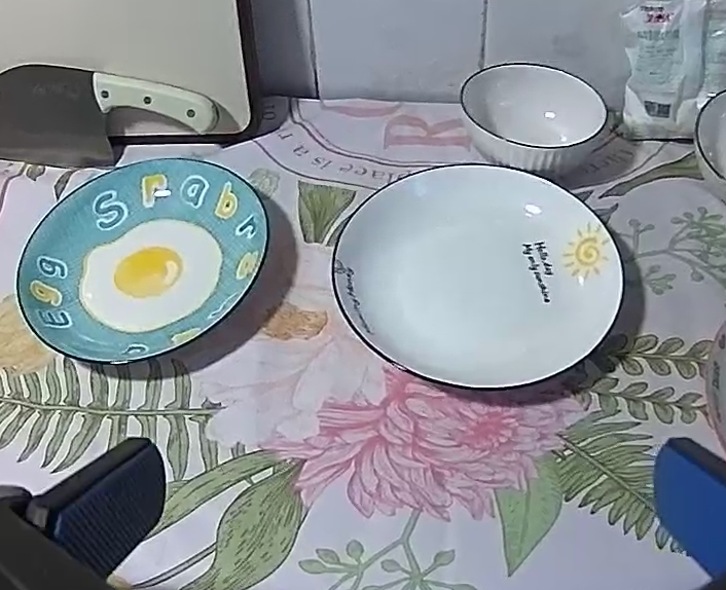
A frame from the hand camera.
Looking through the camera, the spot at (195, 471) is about 0.469 m away.
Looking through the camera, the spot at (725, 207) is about 0.587 m away.
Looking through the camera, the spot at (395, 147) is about 0.647 m away.
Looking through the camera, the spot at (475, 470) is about 0.459 m away.
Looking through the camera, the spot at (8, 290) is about 0.567 m away.
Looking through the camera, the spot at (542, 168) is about 0.569 m away.
